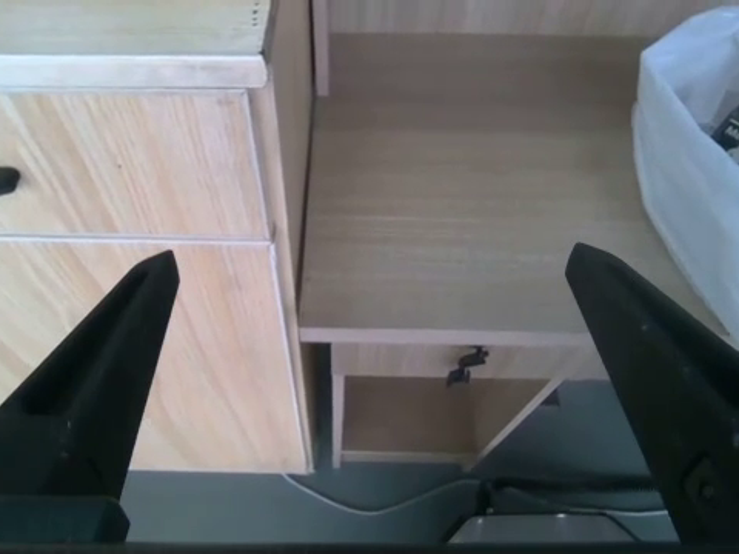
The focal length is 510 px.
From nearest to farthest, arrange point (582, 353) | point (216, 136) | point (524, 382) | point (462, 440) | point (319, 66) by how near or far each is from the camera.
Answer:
point (216, 136)
point (582, 353)
point (319, 66)
point (524, 382)
point (462, 440)

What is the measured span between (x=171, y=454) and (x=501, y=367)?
1.954ft

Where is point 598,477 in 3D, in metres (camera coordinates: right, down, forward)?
(0.461, 0.409, 1.073)

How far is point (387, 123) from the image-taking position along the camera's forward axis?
589 millimetres

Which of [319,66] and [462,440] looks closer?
[319,66]

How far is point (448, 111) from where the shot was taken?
0.609 m

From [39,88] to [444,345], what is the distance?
1.221 feet

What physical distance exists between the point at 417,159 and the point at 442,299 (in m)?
0.177

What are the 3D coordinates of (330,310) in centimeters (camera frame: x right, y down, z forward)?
(-3.7, 3.0, 45.0)

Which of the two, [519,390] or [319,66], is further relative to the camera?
[519,390]

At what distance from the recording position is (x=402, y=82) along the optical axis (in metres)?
0.636

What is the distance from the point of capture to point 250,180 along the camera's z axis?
11.99 inches

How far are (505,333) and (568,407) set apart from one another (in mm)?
802

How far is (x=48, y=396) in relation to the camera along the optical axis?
8.1 cm

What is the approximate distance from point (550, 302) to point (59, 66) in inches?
16.13

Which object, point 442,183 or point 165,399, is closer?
point 442,183

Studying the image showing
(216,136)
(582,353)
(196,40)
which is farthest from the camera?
(582,353)

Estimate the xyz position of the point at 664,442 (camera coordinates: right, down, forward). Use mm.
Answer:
(54, 30, 98)

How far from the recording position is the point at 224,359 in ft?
1.680

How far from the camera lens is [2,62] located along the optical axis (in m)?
0.232

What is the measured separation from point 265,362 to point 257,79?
0.338 metres

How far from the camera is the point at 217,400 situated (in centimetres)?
61.4

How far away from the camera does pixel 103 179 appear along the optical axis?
29.8 centimetres
